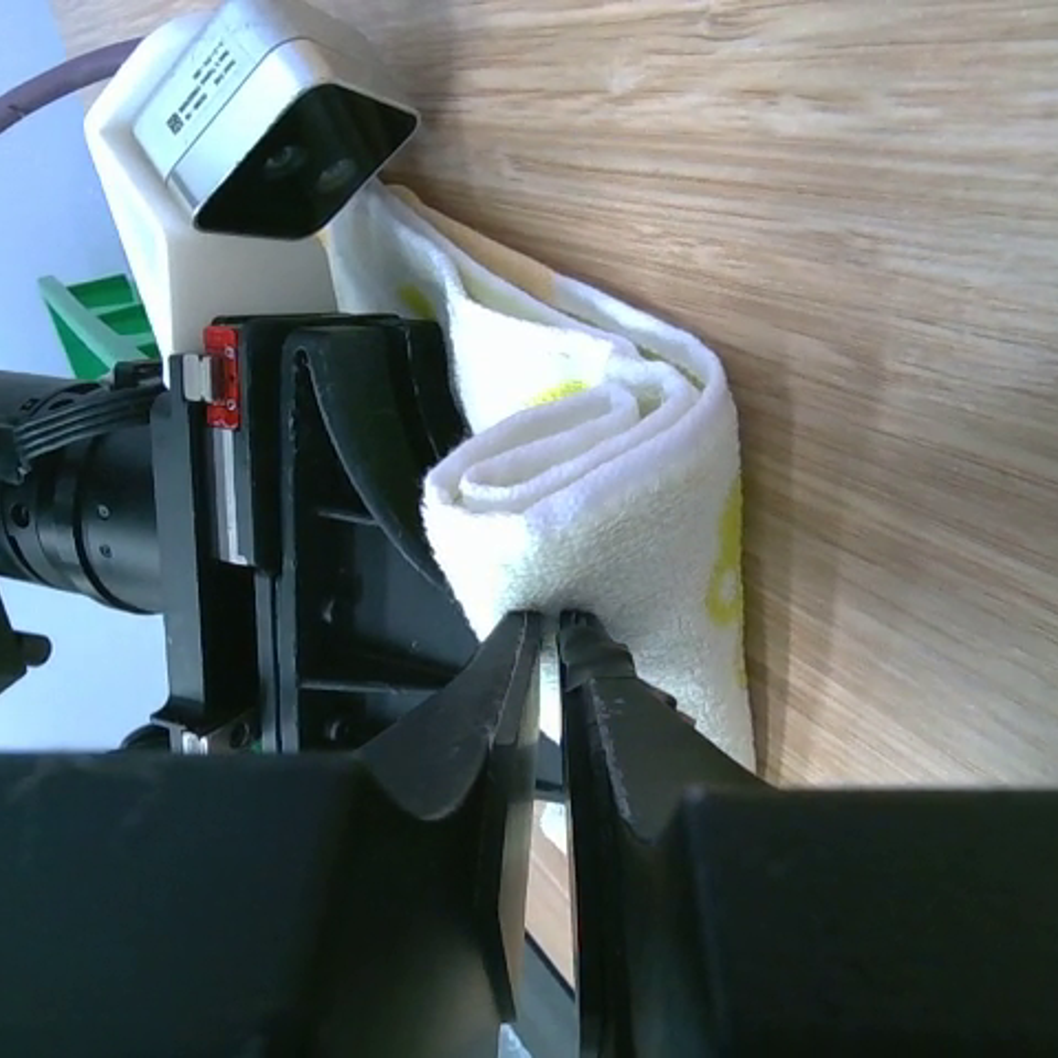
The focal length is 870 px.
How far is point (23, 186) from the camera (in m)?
0.60
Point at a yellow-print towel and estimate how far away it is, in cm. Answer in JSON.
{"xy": [591, 486], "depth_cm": 13.2}
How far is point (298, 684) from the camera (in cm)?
18.9
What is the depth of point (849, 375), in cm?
12.5
